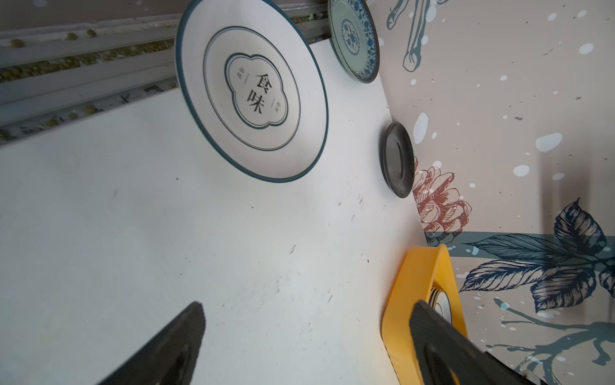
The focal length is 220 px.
If the camera had to dodge the bin at (419,284), which way should it dodge, right or left?
1) left
2) right
1
Is the pixel column number of the bin at (419,284) higher than that of the image's centre column?
1) no
2) yes
2
